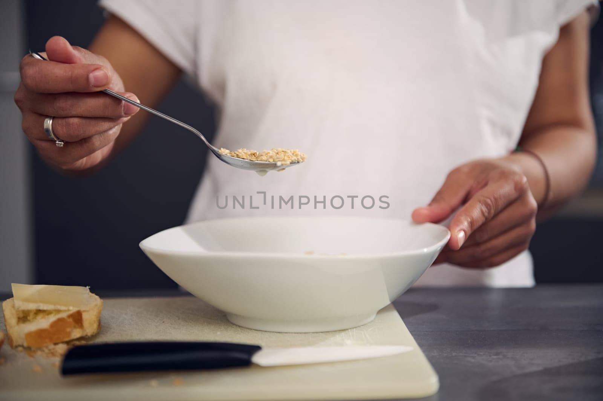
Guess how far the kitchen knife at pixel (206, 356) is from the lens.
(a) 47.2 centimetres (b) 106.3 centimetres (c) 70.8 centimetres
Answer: a
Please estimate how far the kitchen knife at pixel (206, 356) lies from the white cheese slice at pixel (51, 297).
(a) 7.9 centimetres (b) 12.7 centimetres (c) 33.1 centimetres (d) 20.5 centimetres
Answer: b
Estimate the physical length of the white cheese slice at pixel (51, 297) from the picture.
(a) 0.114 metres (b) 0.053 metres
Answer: b
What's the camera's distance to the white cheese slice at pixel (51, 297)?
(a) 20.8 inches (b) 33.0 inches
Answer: a
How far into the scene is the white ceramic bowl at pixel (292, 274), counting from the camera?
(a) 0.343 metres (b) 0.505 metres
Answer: b
